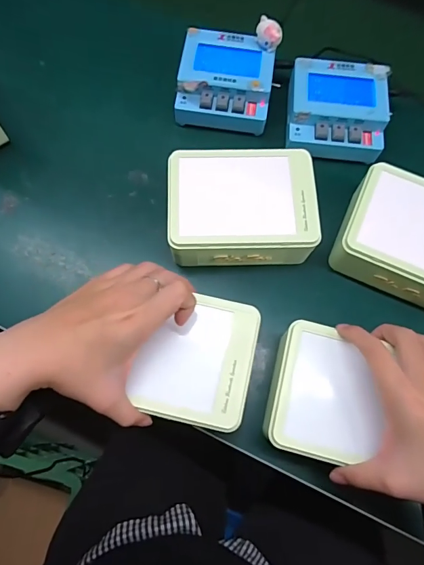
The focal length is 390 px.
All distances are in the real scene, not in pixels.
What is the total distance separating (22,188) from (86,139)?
0.09 meters

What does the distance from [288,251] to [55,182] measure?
0.868 feet

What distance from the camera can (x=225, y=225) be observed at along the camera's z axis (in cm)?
35.9

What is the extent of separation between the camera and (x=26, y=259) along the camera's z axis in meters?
0.40

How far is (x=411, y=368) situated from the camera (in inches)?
11.13

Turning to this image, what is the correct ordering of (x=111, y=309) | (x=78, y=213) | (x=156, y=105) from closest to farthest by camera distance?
(x=111, y=309) < (x=78, y=213) < (x=156, y=105)

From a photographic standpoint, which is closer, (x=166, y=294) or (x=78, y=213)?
(x=166, y=294)

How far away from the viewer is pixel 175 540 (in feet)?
1.44

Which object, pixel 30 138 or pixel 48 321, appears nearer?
pixel 48 321

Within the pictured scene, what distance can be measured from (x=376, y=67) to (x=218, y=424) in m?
0.41

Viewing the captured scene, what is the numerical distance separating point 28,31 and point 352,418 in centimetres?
58.4

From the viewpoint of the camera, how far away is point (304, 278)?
0.41 m

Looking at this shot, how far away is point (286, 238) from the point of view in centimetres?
35.6

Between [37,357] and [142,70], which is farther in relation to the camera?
[142,70]

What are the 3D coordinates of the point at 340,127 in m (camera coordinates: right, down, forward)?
(0.136, -0.164, 0.411)

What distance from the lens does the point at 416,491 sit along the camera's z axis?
24.9 cm

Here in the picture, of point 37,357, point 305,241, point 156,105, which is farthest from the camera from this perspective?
point 156,105

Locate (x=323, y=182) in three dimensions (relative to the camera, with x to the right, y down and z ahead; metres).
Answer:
(0.121, -0.108, 0.420)

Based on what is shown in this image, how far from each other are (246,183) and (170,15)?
0.30m

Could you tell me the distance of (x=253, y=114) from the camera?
424 mm

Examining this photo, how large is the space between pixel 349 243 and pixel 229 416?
0.18 meters

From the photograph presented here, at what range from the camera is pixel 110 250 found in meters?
0.41

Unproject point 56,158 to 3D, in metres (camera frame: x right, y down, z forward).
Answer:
(-0.174, -0.139, 0.435)
